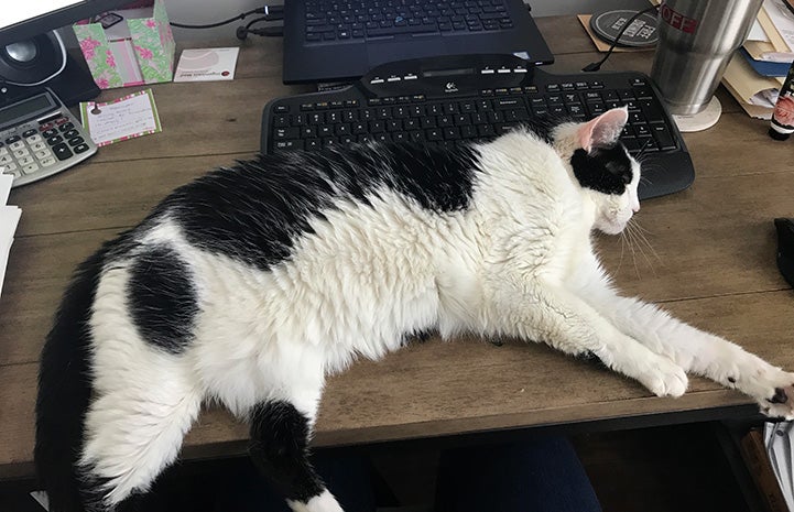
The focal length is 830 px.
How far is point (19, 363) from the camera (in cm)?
75.4
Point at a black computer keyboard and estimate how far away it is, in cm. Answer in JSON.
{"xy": [479, 111], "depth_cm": 93.3}
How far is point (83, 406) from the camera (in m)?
0.725
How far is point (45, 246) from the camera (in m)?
0.841
